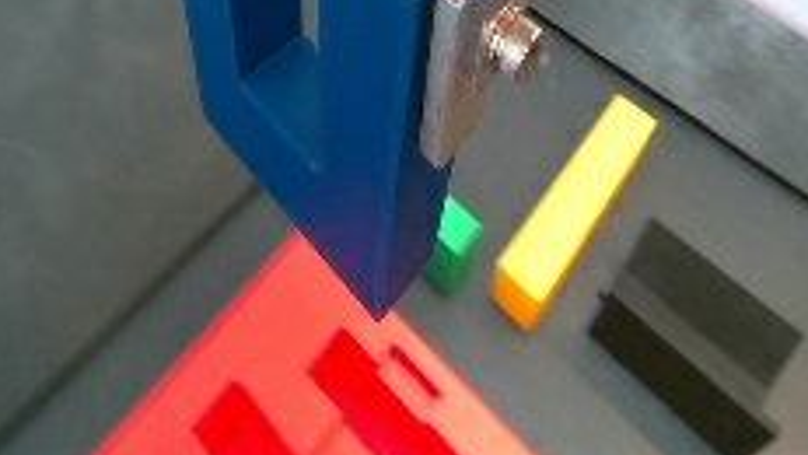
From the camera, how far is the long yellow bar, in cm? 41.8 cm
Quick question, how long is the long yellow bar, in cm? 20.1 cm
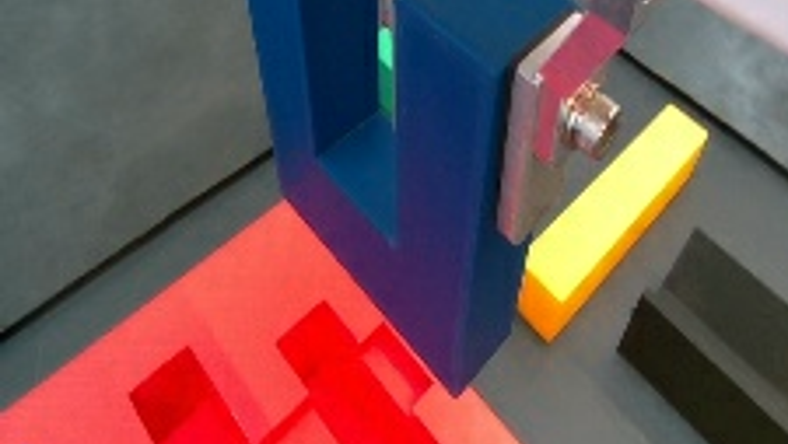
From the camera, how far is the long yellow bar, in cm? 37.5 cm
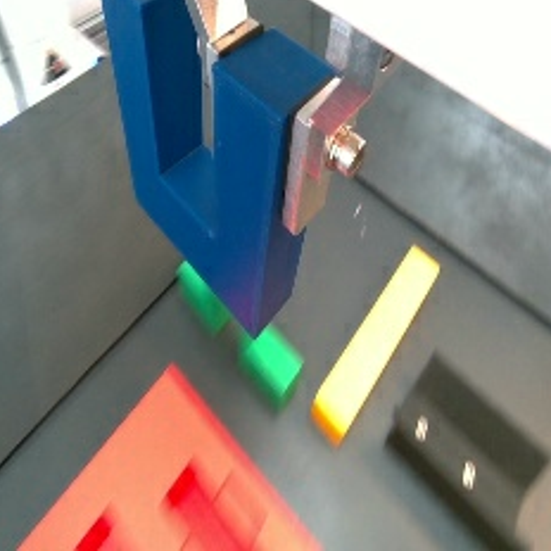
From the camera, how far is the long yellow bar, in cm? 37.3 cm
